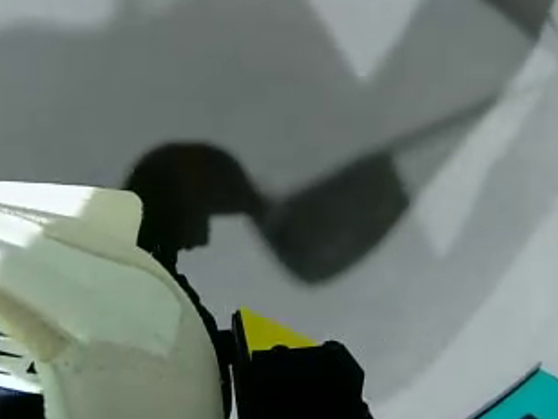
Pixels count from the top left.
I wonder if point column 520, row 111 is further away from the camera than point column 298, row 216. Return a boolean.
true
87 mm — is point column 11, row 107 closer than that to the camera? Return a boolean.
false
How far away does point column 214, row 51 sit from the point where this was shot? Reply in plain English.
Judging by eye, point column 214, row 51 is 193 mm from the camera.
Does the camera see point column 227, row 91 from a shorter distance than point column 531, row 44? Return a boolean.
true
